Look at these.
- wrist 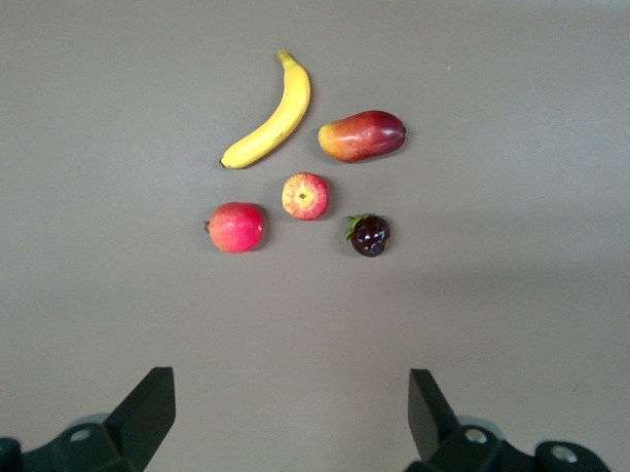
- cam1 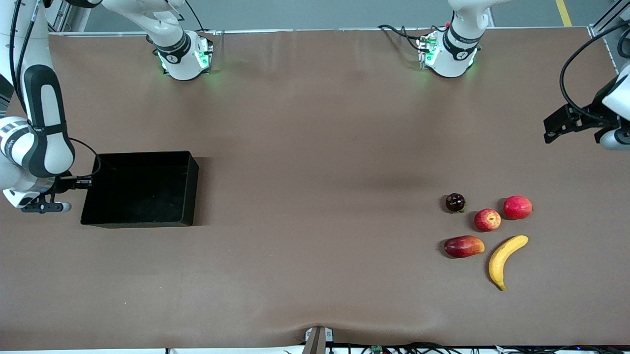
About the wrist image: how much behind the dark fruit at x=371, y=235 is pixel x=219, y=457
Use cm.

The depth gap between the dark fruit at x=371, y=235 and the farther pixel x=219, y=457 is 12.6 cm.

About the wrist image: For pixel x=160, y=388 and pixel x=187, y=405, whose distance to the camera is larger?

Measured from the camera, the farther of pixel x=160, y=388 and pixel x=187, y=405 is pixel x=187, y=405.

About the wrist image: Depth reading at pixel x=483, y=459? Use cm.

From where the picture was taken, pixel x=483, y=459 is about 9.5 cm away.

